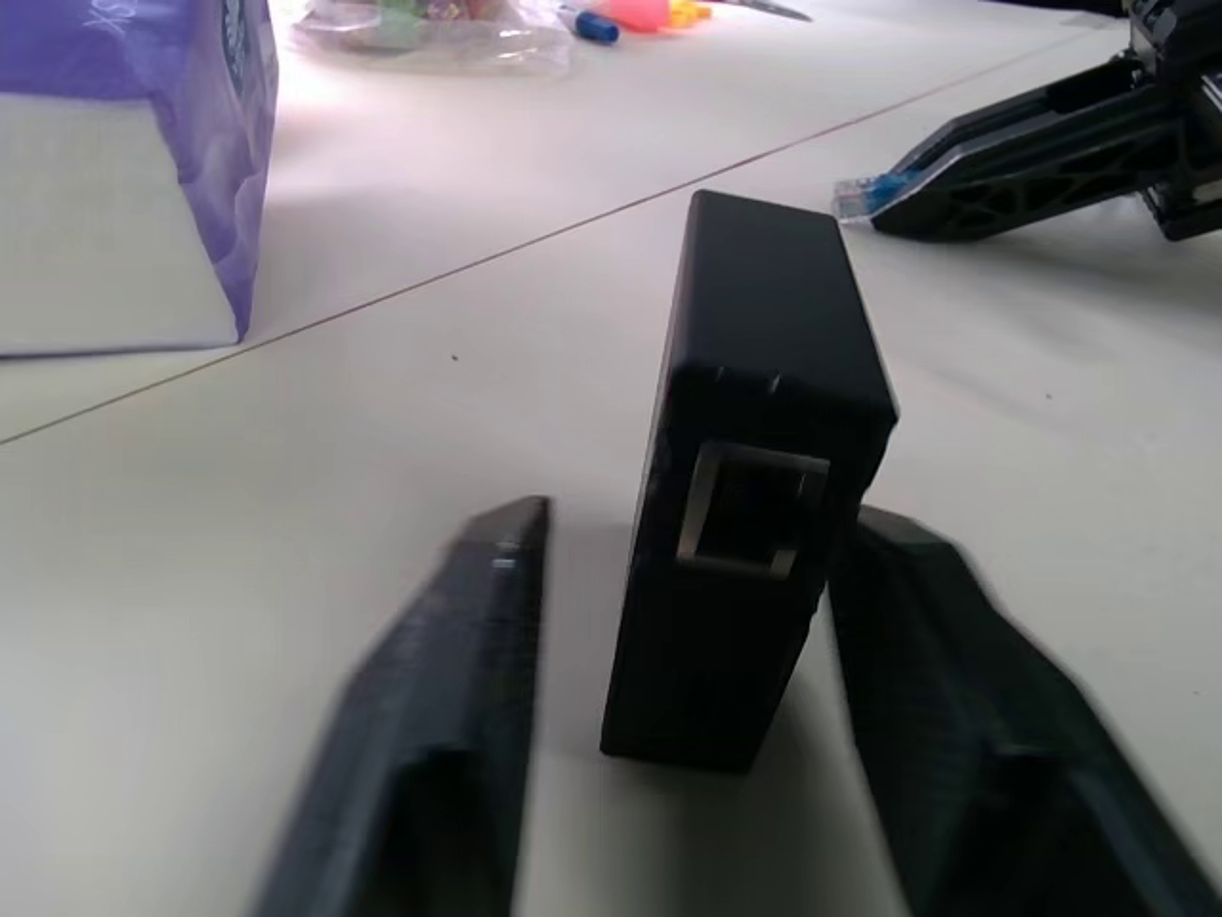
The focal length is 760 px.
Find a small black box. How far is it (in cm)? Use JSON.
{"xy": [774, 415], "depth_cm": 7.2}
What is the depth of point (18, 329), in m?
0.160
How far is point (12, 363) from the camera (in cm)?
16.8
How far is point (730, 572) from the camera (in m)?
0.080
